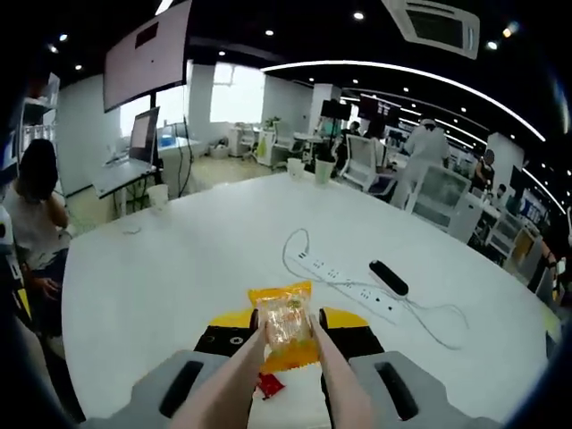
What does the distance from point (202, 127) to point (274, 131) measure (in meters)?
1.978

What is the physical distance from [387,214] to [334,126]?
320.8cm

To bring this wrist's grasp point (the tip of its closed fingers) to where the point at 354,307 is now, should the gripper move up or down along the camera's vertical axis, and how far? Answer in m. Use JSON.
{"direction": "down", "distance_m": 0.106}

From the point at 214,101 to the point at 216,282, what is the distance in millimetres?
4940

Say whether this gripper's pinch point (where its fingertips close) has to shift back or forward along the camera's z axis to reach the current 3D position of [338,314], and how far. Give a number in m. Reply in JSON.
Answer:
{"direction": "back", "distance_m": 0.032}

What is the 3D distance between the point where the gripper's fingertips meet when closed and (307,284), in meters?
0.021

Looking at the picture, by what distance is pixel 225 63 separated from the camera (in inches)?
133.06

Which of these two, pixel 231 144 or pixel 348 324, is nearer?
pixel 348 324

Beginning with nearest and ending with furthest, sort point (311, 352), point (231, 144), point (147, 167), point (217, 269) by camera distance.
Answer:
point (311, 352) → point (217, 269) → point (147, 167) → point (231, 144)

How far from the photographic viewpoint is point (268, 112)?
193.67 inches

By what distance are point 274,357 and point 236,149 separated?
4.603 metres

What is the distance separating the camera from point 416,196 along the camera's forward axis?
1.292m

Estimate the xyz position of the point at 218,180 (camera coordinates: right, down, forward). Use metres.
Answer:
(-1.160, -0.673, 2.915)

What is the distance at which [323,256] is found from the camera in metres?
0.433

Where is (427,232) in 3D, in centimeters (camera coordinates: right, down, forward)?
(54.5, 4.7, 59.9)

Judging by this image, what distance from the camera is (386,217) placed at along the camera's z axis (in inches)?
26.04

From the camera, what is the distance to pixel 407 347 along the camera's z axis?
22.8 centimetres

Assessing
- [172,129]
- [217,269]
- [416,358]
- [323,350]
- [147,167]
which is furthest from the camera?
[172,129]

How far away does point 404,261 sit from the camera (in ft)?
1.442

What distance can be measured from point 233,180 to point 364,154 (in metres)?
2.024

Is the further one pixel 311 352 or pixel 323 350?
pixel 311 352

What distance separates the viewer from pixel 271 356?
10.0cm

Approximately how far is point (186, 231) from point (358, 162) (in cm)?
194.9

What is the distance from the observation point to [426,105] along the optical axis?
12.145ft

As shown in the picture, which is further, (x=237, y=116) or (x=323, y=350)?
(x=237, y=116)

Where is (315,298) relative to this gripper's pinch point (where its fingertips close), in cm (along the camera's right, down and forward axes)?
(3.8, 8.8, 19.8)

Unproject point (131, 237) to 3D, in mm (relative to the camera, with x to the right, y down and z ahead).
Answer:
(-430, 45, 384)
